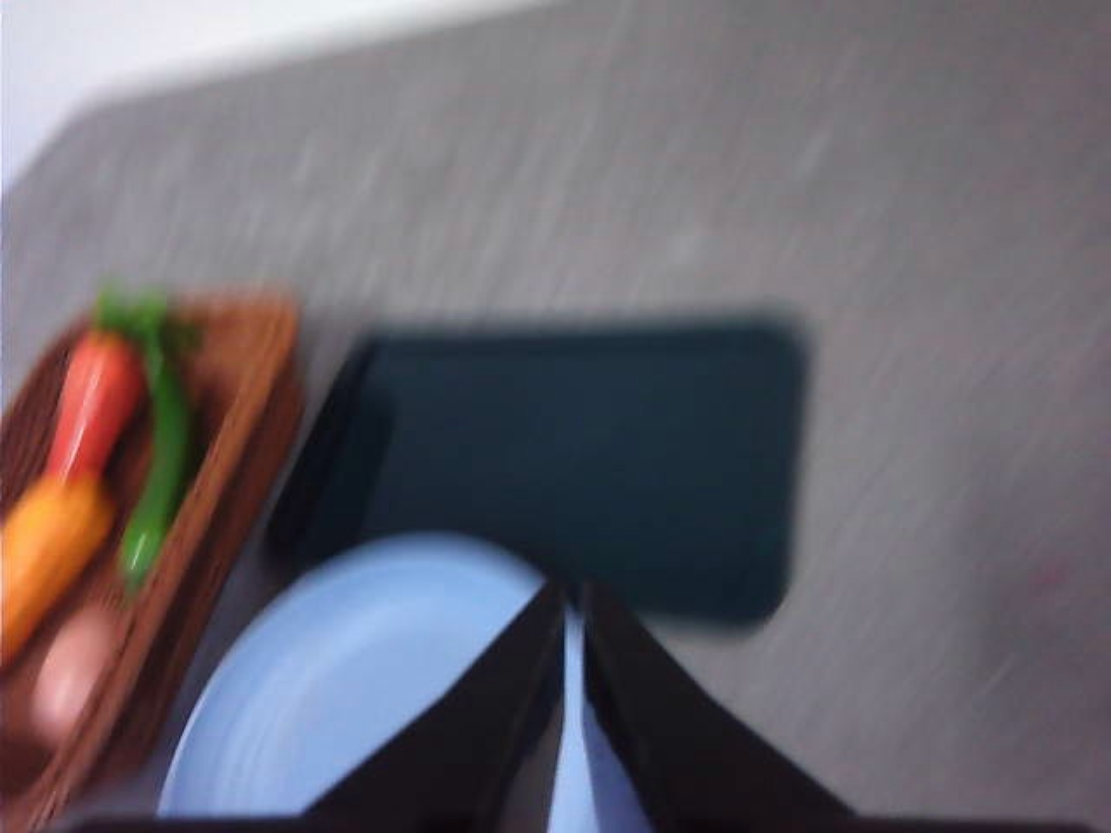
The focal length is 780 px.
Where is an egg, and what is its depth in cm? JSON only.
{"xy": [78, 655], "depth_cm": 38.2}
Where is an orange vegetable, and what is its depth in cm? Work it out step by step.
Location: (101, 391)
Edges: (80, 475), (116, 336)
Apparent size = sqrt((116 - 80)^2 + (475 - 336)^2) = 144 px
Actual size ≈ 8.4 cm
Distance = focal length * actual size / apparent size = 780 * 8.4 / 144 = 45.5 cm
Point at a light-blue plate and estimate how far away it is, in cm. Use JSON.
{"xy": [356, 649], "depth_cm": 36.6}
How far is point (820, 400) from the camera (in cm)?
35.9
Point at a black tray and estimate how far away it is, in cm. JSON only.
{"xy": [622, 455], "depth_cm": 37.0}
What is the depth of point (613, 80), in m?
0.561
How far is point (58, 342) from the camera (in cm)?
49.0
